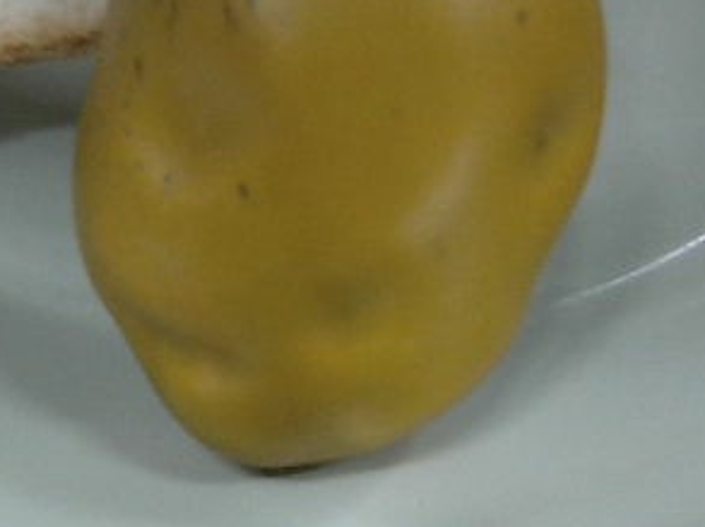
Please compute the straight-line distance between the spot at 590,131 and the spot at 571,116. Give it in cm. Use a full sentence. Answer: The distance from the spot at 590,131 to the spot at 571,116 is 0.6 cm.
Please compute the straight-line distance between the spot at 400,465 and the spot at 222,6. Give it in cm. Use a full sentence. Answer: The distance from the spot at 400,465 to the spot at 222,6 is 7.1 cm.
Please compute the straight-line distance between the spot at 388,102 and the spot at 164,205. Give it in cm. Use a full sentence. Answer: The distance from the spot at 388,102 to the spot at 164,205 is 2.8 cm.
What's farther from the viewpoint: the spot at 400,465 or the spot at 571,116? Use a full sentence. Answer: Of the two, the spot at 400,465 and the spot at 571,116, the farther is the spot at 400,465.
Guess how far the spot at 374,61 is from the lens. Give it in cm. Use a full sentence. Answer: The distance from the camera to the spot at 374,61 is 12.2 cm.
